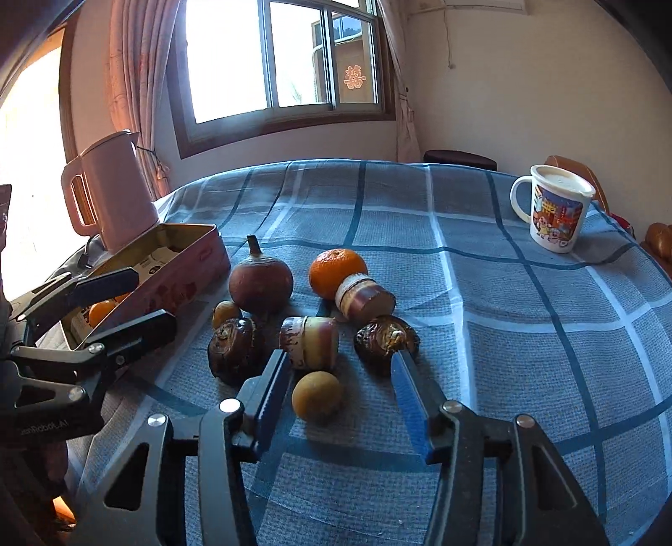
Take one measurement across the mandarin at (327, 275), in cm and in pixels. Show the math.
Real size ≈ 4.4 cm
Endpoints: (311, 288), (357, 253)
Apparent size = √((357 − 311)² + (288 − 253)²) = 58 px
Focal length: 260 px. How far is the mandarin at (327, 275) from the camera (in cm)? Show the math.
Depth = focal length × real size / apparent size = 260 × 4.4 / 58 = 19.7 cm
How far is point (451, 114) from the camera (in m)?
1.772
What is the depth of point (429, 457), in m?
0.063
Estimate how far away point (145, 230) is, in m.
0.385
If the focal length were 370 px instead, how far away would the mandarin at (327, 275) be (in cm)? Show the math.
Depth = focal length × real size / apparent size = 370 × 4.4 / 58 = 28.1 cm
